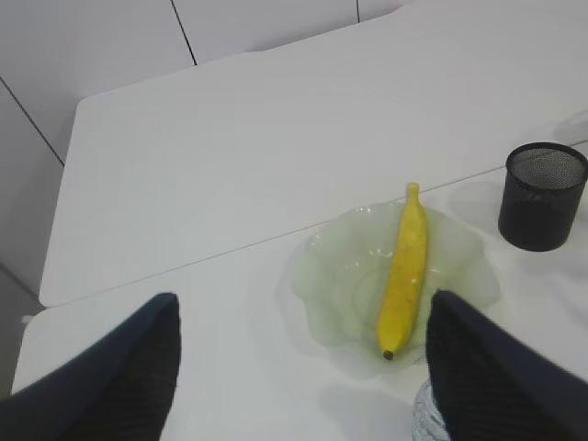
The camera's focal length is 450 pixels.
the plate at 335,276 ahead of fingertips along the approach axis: 15.4 inches
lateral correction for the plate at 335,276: right
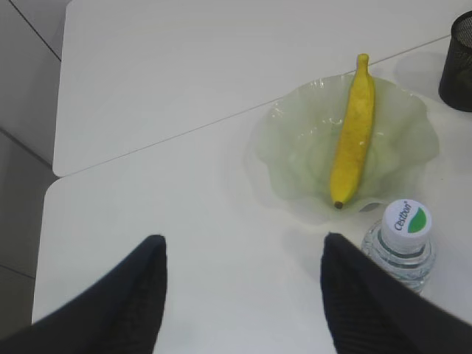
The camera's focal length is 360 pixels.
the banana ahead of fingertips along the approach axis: 14.2 inches
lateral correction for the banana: right
